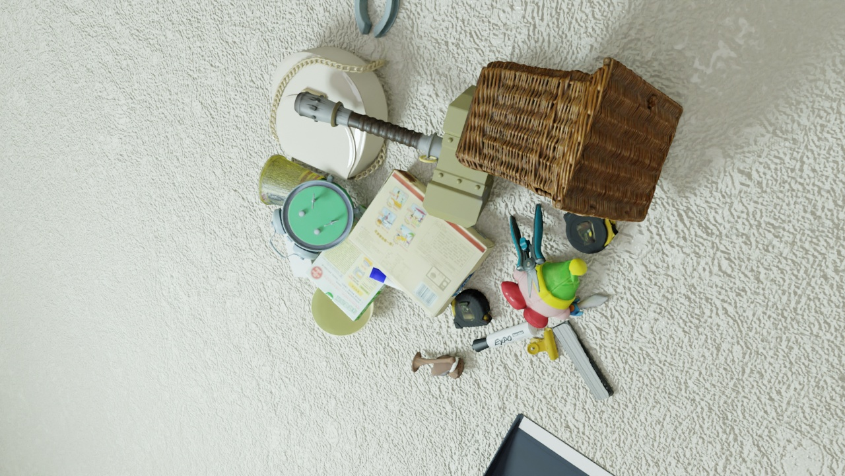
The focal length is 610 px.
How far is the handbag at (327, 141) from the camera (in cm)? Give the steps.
Edges: (338, 47), (338, 178)
Real size ≈ 22.5 cm
Size in pixels = 178 − 47 = 131 px
Depth = focal length × real size / size in pixels = 610 × 22.5 / 131 = 104.8 cm
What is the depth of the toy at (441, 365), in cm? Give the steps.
Edges: (411, 362), (464, 368)
Real size ≈ 9.5 cm
Size in pixels = √((464 − 411)² + (368 − 362)²) = 53 px
Depth = focal length × real size / size in pixels = 610 × 9.5 / 53 = 109.3 cm
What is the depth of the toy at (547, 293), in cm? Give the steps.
Edges: (502, 294), (586, 264)
Real size ≈ 13.4 cm
Size in pixels = √((586 − 502)² + (294 − 264)²) = 89 px
Depth = focal length × real size / size in pixels = 610 × 13.4 / 89 = 91.8 cm
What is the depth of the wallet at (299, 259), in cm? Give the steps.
Edges: (284, 236), (318, 255)
Real size ≈ 7.7 cm
Size in pixels = √((318 − 284)² + (255 − 236)²) = 39 px
Depth = focal length × real size / size in pixels = 610 × 7.7 / 39 = 120.4 cm
